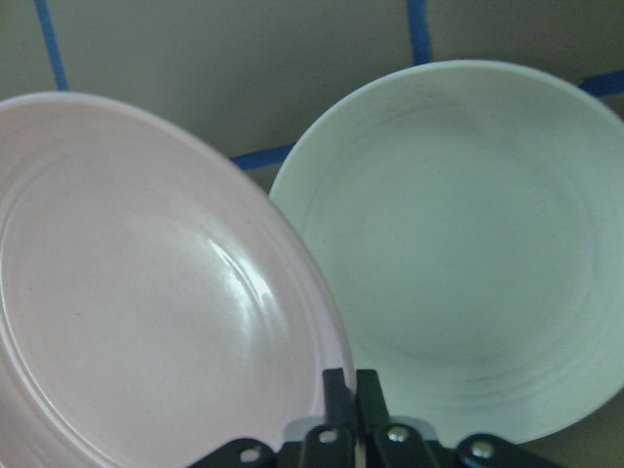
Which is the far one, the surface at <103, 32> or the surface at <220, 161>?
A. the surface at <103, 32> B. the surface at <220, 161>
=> A
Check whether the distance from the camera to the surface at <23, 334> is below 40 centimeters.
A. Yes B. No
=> A
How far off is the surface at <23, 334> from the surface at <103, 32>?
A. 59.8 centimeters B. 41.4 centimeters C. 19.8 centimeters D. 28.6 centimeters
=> C
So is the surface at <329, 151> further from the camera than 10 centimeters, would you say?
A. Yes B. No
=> A
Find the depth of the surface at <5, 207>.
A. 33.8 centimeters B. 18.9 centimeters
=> B
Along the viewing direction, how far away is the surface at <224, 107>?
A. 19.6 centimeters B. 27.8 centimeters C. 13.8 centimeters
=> B
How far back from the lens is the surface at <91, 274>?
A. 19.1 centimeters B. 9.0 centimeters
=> A
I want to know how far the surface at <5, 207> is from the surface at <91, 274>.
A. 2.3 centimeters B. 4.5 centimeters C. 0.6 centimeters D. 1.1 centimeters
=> B
